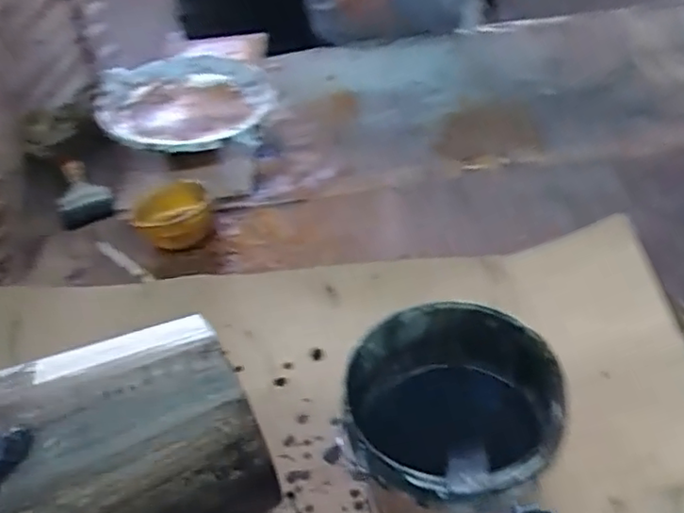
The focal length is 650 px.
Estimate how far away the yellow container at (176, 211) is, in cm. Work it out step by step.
Edges: (130, 216), (214, 216)
Real size ≈ 12.4 cm
Size in the image = 214 − 130 = 84 px
Depth = focal length × real size ÷ size in the image = 650 × 12.4 ÷ 84 = 96.0 cm
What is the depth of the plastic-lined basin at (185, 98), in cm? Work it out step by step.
Edges: (93, 108), (277, 100)
Real size ≈ 33.4 cm
Size in the image = √((277 − 93)² + (108 − 100)²) = 184 px
Depth = focal length × real size ÷ size in the image = 650 × 33.4 ÷ 184 = 118.0 cm
